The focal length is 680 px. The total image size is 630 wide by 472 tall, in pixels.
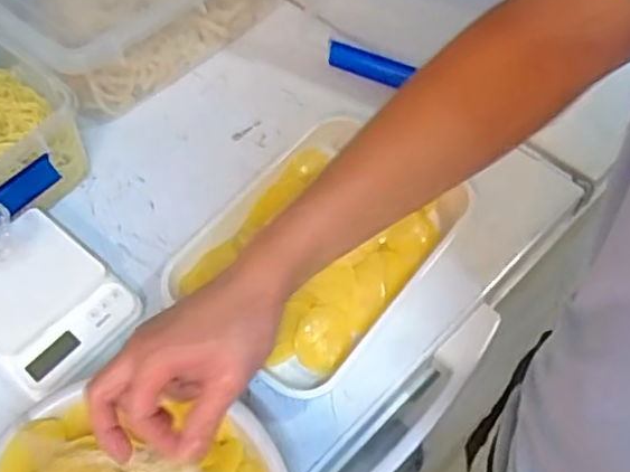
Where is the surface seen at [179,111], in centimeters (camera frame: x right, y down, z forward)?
(-16.9, -15.5, 83.3)

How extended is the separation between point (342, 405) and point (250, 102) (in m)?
0.400

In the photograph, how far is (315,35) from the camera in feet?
2.978

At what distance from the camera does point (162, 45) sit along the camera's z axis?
821 mm

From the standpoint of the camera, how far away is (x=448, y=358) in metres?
0.659

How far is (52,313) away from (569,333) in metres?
0.471

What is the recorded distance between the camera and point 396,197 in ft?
1.456

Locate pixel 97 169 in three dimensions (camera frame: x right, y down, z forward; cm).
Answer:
(-25.7, -7.9, 78.8)

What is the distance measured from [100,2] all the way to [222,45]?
0.537 feet

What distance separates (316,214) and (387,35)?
0.499m

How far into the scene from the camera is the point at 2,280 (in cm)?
66.6

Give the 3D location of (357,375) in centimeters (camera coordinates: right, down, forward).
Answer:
(3.8, 12.9, 64.0)

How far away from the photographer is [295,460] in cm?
59.3

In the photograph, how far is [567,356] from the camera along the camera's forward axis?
41.1 cm

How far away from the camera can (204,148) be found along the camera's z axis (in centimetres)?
80.6

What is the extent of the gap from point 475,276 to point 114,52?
1.527 ft

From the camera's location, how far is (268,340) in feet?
1.381
